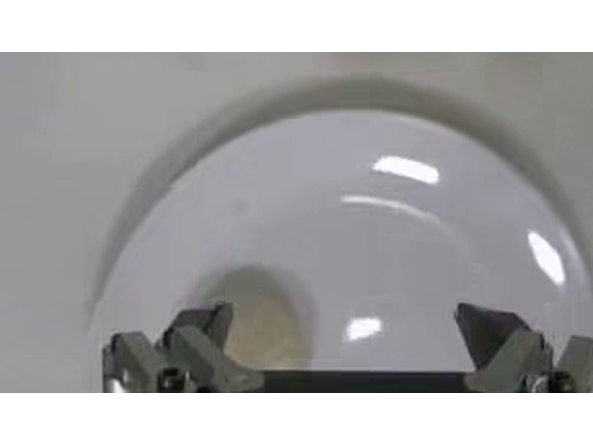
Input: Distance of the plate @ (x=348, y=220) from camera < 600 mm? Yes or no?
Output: Yes.
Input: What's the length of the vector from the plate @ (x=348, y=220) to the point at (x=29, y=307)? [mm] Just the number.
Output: 200
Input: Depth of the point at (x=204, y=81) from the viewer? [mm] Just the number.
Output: 363
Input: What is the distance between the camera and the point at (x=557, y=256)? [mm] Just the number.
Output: 370
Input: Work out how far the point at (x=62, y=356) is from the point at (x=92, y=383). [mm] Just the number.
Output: 25
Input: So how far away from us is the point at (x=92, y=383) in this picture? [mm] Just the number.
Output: 368
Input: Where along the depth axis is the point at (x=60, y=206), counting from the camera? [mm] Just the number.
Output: 363
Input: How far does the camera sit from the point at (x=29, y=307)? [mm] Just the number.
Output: 365
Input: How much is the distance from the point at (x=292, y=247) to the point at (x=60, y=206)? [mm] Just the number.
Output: 143
